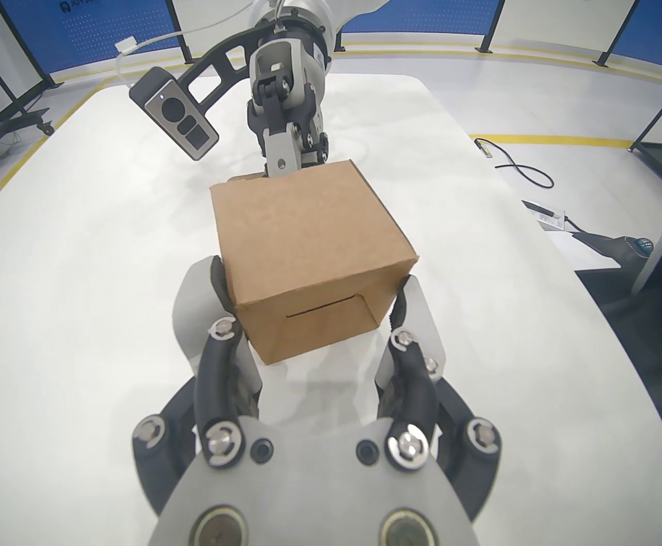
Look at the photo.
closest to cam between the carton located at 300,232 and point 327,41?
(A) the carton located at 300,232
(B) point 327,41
A
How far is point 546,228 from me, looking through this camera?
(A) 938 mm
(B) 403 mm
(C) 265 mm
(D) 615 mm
A
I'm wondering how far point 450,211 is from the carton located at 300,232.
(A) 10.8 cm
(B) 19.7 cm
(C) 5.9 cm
B
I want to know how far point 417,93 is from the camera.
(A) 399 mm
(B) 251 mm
A
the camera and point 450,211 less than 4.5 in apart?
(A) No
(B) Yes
A
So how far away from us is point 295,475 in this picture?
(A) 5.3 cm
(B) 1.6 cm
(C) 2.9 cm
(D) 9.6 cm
A
